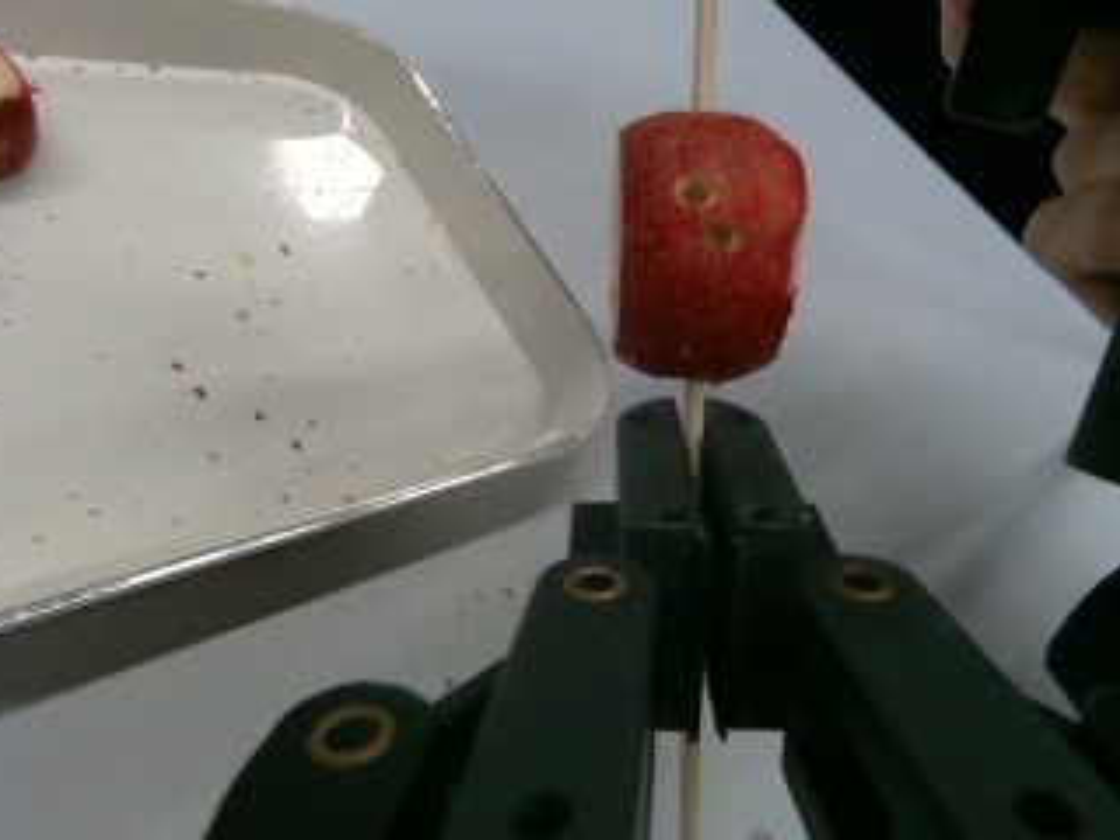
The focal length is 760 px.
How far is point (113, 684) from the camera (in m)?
0.110
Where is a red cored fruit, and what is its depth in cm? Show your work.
Pixel: (712, 187)
Endpoints: (706, 379), (714, 113)
Span in the image = √((714 − 706)² + (379 − 113)²) = 266 px
True span ≈ 2.5 cm
Distance from the camera = focal length × true span / span in the image = 760 × 2.5 / 266 = 7.1 cm
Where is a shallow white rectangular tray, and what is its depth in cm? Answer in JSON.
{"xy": [225, 334], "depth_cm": 15.0}
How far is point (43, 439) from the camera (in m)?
0.123
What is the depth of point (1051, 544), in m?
0.246
